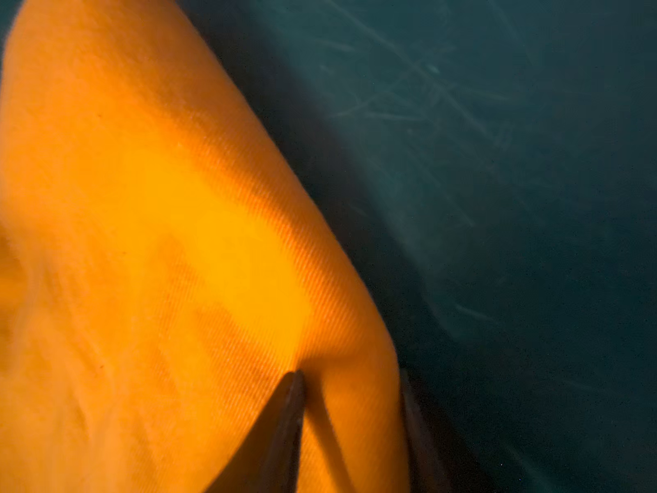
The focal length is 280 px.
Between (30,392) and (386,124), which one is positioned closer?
(386,124)

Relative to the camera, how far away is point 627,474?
0.223 ft

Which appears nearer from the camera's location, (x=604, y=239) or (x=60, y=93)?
(x=604, y=239)

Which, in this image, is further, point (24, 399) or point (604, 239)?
point (24, 399)

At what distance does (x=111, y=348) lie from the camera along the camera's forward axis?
0.385ft

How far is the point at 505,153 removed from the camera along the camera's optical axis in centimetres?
7.3

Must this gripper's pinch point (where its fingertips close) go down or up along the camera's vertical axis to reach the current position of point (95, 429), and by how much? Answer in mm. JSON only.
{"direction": "down", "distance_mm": 26}

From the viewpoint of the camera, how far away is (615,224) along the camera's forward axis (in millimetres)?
64

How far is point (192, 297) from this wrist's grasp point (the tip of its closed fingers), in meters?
0.060

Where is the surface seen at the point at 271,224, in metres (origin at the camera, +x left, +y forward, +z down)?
(0.016, 0.080, -0.006)

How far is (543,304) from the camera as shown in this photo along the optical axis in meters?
0.072

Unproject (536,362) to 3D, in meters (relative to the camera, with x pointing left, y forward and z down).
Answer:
(-0.057, 0.074, 0.030)

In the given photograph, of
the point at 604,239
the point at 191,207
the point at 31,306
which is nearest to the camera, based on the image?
the point at 604,239

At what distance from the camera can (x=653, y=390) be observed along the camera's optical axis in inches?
2.51

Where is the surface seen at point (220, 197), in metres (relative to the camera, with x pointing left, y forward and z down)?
(0.032, 0.084, -0.014)

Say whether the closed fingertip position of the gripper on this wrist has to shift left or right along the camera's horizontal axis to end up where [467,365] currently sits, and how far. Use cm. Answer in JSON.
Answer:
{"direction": "right", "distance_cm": 3.7}

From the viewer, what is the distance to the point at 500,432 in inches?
3.13

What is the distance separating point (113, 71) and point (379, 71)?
0.081 meters

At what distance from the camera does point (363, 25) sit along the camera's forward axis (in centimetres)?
8.5

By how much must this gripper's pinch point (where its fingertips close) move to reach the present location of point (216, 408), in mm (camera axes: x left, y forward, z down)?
(43, 1, 4)

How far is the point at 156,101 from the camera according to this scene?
83mm

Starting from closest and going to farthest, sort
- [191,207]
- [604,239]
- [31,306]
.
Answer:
1. [604,239]
2. [191,207]
3. [31,306]

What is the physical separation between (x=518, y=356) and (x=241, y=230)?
86 mm

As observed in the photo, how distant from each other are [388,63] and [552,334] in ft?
0.281

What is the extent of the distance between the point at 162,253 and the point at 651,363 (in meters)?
0.141

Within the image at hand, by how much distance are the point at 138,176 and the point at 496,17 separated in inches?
4.53

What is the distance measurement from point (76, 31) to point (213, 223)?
0.223 ft
